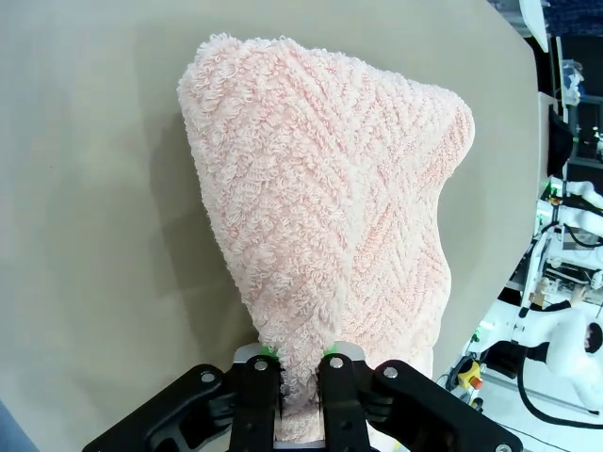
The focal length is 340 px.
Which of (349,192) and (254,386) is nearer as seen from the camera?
(254,386)

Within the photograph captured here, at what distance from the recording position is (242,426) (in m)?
0.081

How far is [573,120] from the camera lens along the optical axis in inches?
124.49

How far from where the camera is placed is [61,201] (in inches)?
4.53

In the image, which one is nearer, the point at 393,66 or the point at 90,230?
the point at 90,230

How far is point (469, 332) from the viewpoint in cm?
55.4

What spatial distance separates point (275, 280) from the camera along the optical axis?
4.46 inches

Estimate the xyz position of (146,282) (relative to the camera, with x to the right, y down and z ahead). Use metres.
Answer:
(-0.072, 0.024, 0.148)

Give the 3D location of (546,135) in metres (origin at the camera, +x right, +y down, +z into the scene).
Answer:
(1.478, -0.577, 1.617)

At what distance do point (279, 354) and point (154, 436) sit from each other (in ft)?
0.171

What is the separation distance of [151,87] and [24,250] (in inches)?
3.50

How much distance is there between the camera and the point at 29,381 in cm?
11.0

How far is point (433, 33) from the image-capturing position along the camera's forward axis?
0.949 ft

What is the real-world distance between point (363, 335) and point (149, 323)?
0.355 feet

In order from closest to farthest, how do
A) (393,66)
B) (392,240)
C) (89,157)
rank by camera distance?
(89,157)
(392,240)
(393,66)

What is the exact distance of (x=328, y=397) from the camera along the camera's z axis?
9.3 cm

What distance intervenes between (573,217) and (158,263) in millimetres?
2192

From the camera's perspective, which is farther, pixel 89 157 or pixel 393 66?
pixel 393 66

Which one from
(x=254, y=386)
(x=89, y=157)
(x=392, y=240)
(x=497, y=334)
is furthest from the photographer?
(x=497, y=334)

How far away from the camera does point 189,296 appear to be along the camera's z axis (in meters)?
0.166

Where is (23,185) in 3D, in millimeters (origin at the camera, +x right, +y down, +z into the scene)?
(-109, -18, 102)

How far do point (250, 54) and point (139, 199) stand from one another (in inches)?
3.15

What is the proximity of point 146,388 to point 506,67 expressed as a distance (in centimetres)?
68.4
